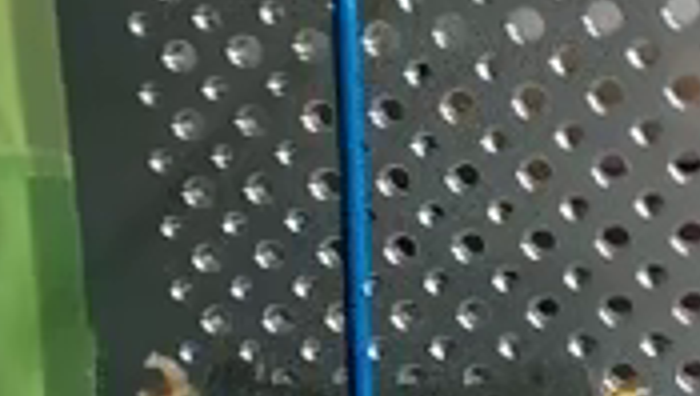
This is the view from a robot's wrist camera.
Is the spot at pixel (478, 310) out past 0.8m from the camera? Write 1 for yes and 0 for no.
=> 0
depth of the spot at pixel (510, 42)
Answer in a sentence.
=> From the look of it, the spot at pixel (510, 42) is 0.324m from the camera.
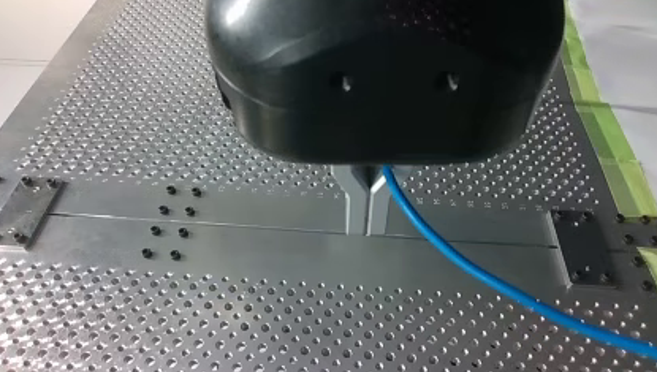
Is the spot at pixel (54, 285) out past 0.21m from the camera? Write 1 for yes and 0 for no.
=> 1
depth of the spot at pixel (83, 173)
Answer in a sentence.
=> From the look of it, the spot at pixel (83, 173) is 0.593m from the camera.
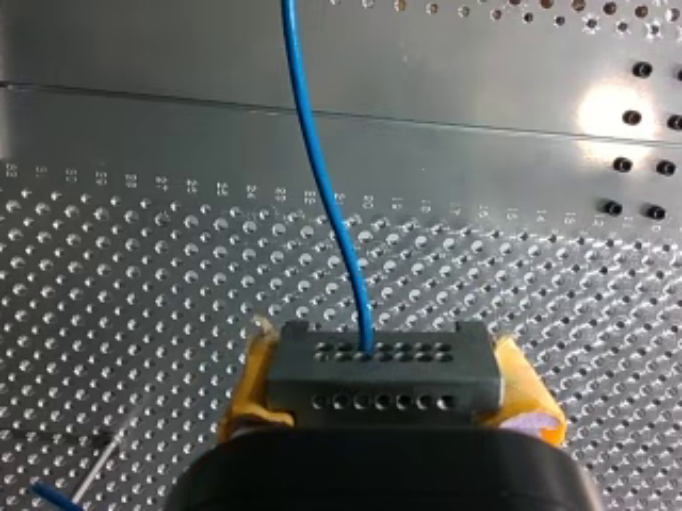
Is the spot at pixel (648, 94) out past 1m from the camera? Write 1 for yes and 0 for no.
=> 0
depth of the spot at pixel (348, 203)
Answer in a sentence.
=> From the look of it, the spot at pixel (348, 203) is 0.440m from the camera.
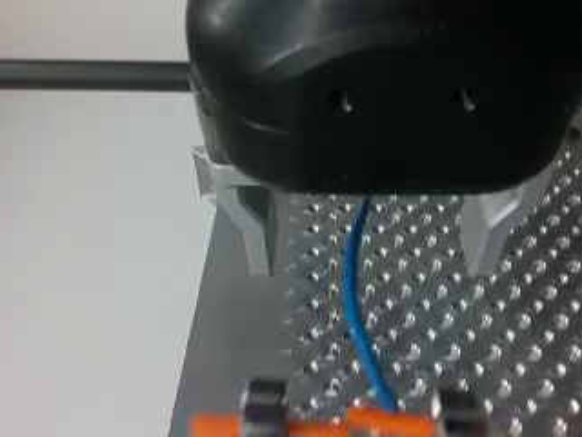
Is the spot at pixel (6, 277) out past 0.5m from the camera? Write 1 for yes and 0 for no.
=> 0
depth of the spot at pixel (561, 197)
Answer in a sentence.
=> From the look of it, the spot at pixel (561, 197) is 0.353m from the camera.
